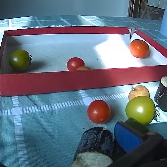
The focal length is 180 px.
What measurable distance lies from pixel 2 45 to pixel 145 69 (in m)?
0.243

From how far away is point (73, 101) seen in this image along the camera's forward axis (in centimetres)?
22.4

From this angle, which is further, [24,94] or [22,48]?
[22,48]

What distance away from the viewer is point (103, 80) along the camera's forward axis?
0.799 feet

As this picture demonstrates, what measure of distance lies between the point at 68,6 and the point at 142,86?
1.002 m

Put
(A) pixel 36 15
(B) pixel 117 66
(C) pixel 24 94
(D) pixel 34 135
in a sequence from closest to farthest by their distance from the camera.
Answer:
(D) pixel 34 135 → (C) pixel 24 94 → (B) pixel 117 66 → (A) pixel 36 15

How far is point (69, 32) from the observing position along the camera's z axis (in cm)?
38.3

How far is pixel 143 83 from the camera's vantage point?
0.279 meters

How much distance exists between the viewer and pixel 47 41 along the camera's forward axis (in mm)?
371

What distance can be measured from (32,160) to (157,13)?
1210mm

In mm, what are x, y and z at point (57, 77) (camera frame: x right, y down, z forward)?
(-32, -8, 215)

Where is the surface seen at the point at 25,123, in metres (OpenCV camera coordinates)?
(-0.062, 0.045, 0.181)

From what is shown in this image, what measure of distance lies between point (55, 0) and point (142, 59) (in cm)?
89.1

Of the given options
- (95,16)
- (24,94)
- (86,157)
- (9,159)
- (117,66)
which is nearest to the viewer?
(86,157)

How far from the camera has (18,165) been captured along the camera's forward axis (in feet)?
0.445

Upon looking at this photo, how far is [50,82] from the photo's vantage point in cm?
21.8

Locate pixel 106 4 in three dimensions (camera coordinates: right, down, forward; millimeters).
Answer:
(170, -526, 1090)

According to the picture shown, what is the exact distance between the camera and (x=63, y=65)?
294 millimetres

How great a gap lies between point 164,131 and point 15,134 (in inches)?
6.84

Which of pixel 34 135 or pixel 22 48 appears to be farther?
pixel 22 48

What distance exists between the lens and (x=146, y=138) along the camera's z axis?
9.6 centimetres

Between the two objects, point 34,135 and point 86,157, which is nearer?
point 86,157

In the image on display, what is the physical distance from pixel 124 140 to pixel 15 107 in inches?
5.43
